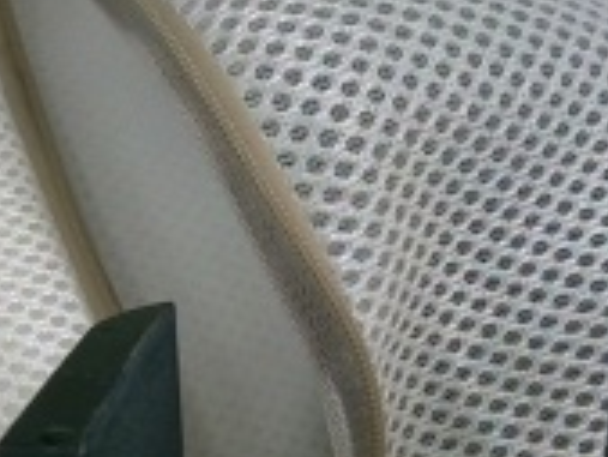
### Estimate how far the spot at (59, 246) lies from the spot at (5, 336) in the physical scene. I need it in cm. Answer in JSON.
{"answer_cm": 2.4}

### is the camera less than 36 cm away from the spot at (5, 336)
Answer in JSON.
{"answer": true}

### depth check: the spot at (289, 1) beyond the spot at (59, 246)? Answer in JSON.
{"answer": false}

### What's the range from the camera to the spot at (12, 127), in cm? Answer in JSON.
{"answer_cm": 17.6}

